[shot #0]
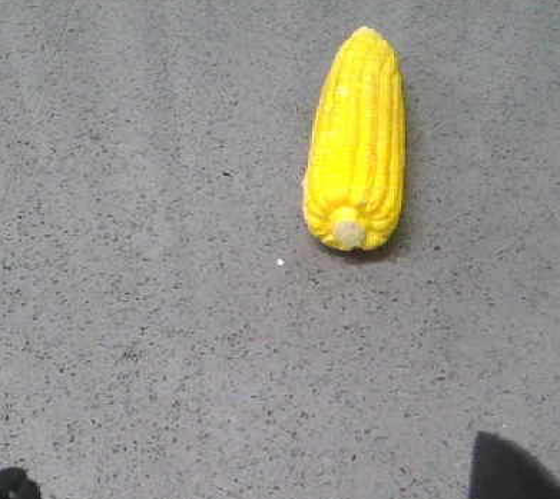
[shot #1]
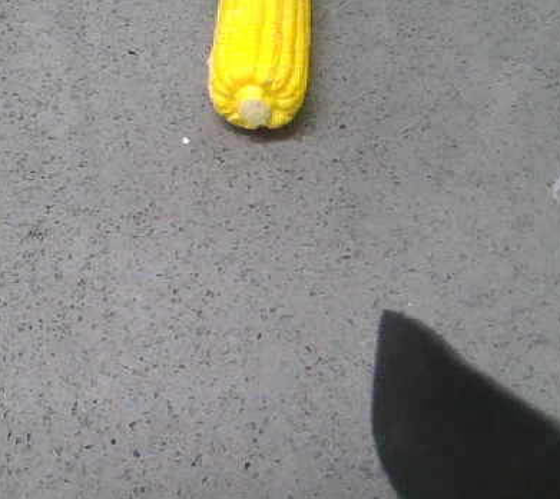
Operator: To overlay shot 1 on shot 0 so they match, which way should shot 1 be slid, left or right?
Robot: Right.
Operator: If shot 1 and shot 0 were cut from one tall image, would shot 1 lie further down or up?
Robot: Down.
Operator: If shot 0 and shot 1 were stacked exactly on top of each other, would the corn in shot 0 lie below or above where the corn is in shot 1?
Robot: Below.
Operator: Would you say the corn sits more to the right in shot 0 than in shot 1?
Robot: Yes.
